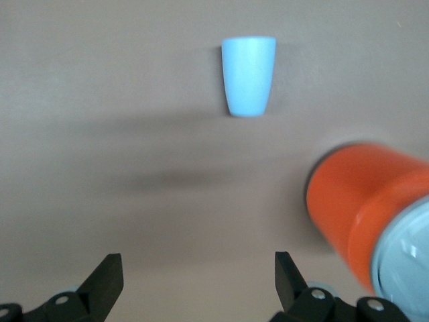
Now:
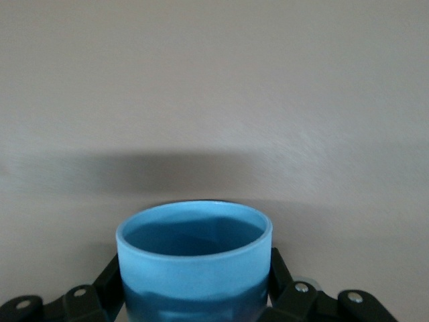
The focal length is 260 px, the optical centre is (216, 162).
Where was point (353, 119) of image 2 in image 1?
out of view
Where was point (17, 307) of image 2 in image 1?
on the gripper
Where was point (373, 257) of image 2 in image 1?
[316, 54]
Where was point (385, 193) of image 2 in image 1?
[322, 23]
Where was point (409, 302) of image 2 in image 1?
[330, 72]
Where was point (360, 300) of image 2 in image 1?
on the gripper
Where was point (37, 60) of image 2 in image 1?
out of view
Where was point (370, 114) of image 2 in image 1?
out of view
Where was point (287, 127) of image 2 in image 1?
out of view
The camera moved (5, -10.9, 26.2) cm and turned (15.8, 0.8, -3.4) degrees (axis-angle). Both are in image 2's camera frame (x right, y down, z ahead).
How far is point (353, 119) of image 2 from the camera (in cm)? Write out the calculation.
Match in image 1: out of view, so can't triangulate
Estimated depth ≈ 17.8 cm
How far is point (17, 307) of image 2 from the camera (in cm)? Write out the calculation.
Match in image 1: it moves with the camera, so can't triangulate
Estimated depth ≈ 9.7 cm
